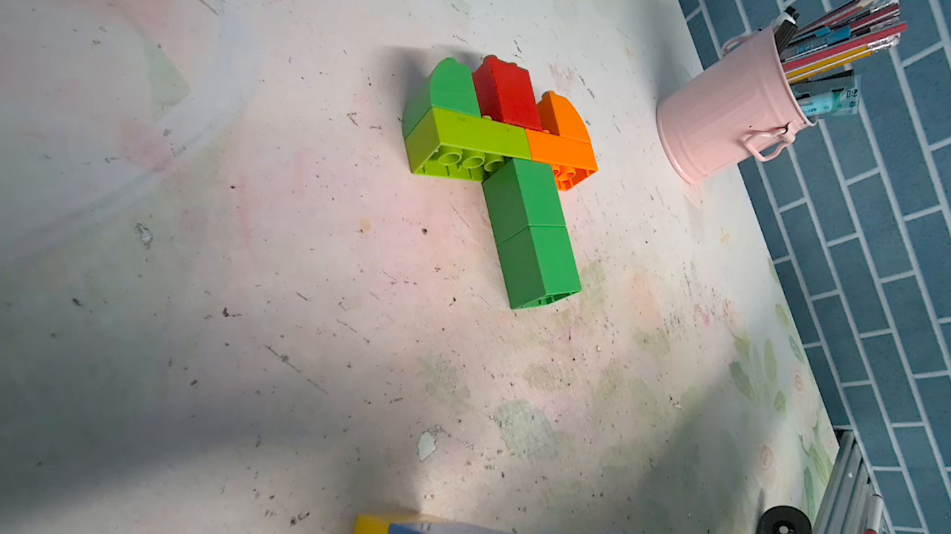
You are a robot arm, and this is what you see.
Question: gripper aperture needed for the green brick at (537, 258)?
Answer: 4.3 cm

